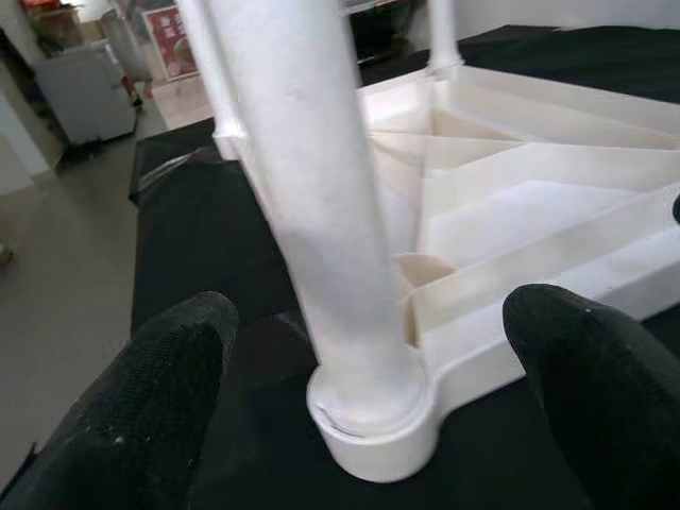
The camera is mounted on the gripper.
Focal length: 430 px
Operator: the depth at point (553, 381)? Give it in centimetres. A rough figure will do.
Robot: 8 centimetres
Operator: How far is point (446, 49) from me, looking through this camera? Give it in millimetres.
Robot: 606 millimetres
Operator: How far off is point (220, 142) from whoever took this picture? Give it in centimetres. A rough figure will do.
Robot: 57 centimetres
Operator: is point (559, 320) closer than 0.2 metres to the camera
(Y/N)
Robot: Y
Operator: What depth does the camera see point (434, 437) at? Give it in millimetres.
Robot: 184 millimetres
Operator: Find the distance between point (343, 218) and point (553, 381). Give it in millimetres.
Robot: 68 millimetres
